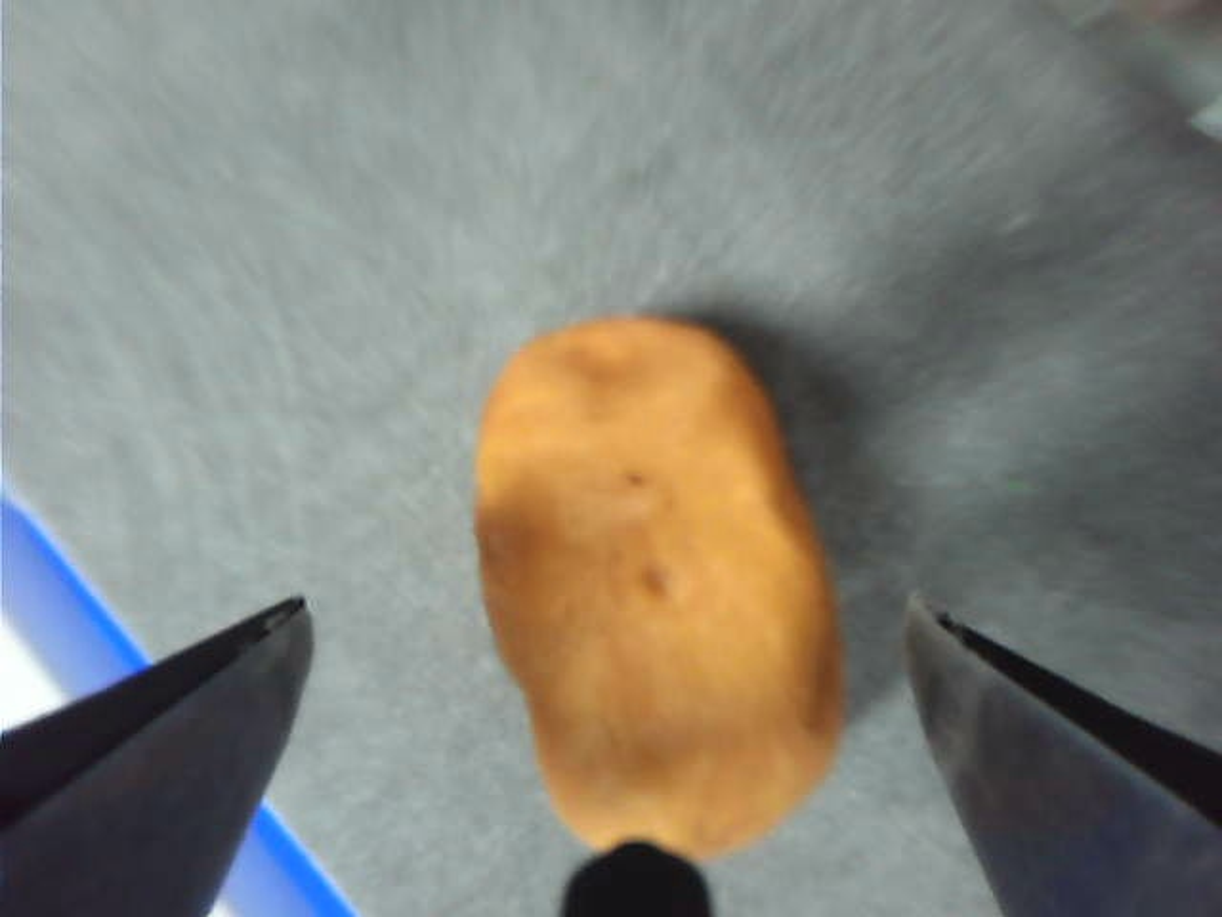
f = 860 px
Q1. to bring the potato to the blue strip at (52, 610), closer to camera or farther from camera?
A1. Farther.

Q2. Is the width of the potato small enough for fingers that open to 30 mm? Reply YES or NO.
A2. NO.

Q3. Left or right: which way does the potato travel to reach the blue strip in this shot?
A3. Left.

